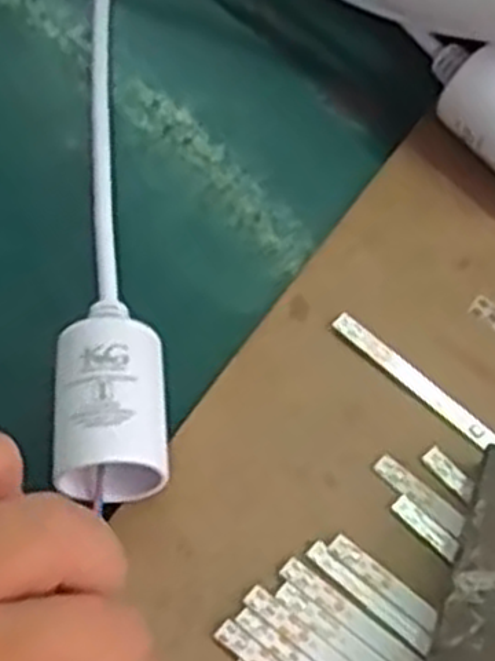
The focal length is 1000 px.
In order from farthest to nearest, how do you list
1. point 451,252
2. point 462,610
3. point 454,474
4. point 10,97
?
point 10,97
point 451,252
point 454,474
point 462,610

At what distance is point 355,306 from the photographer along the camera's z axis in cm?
29.8

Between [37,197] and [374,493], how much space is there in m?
0.137

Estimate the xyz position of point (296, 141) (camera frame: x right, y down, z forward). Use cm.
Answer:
(1.6, -6.0, 32.8)

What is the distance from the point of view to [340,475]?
275mm

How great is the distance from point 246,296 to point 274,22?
0.347 ft

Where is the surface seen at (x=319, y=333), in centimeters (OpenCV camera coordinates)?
(2.1, 0.1, 29.5)

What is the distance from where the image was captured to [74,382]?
264mm

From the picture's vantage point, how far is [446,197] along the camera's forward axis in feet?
1.024

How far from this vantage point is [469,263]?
0.997 ft

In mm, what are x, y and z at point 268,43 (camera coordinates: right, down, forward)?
(8, -95, 349)

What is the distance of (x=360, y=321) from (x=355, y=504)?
0.057m

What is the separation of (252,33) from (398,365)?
0.131 metres

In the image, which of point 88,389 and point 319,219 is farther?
point 319,219

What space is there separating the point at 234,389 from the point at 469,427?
0.068 meters

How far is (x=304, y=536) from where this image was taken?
0.267m

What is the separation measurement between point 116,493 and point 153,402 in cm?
2.9

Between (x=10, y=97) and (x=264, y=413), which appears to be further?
(x=10, y=97)

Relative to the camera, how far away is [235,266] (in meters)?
0.311

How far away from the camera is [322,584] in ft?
0.858

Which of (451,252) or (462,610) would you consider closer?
(462,610)

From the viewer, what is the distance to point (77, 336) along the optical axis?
272 mm

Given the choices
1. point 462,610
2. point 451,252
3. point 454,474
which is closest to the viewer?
point 462,610
